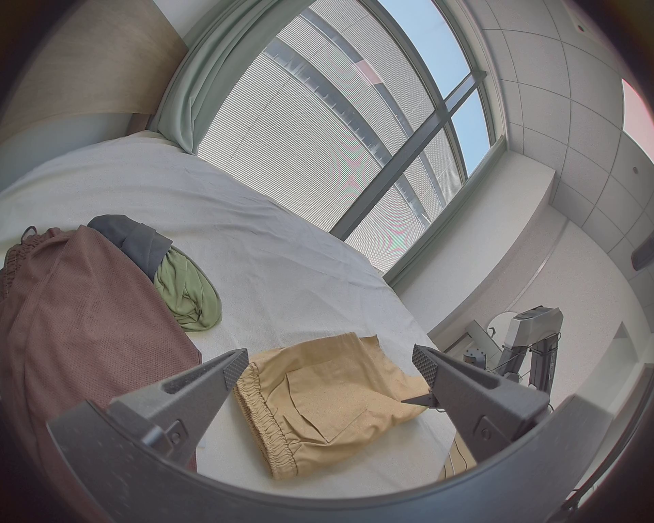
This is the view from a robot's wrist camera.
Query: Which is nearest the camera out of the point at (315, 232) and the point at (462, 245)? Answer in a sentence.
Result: Of the point at (315, 232) and the point at (462, 245), the shallower in depth is the point at (315, 232).
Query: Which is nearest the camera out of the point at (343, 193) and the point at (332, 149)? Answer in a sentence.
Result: Of the point at (343, 193) and the point at (332, 149), the shallower in depth is the point at (332, 149).
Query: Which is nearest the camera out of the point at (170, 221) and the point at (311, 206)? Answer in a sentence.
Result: Of the point at (170, 221) and the point at (311, 206), the shallower in depth is the point at (170, 221).
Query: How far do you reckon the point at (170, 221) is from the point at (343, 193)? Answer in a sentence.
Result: The point at (343, 193) lies at a distance from the point at (170, 221) of about 53.5 inches.
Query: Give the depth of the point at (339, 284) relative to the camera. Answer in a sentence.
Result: The point at (339, 284) appears at a camera distance of 28.9 inches.
